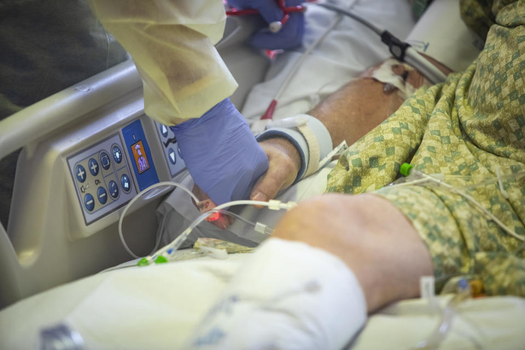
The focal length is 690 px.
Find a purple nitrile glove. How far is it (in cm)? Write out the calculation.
Position in the image: (221, 153)
Edges: (202, 116), (245, 198)
Apparent size = √((245 - 202)² + (198 - 116)²) = 93 px
Real size ≈ 12.0 cm
Depth = focal length × real size / apparent size = 690 × 12.0 / 93 = 89.0 cm
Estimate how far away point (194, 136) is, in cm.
89.4
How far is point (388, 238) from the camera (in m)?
0.715
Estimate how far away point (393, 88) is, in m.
1.124
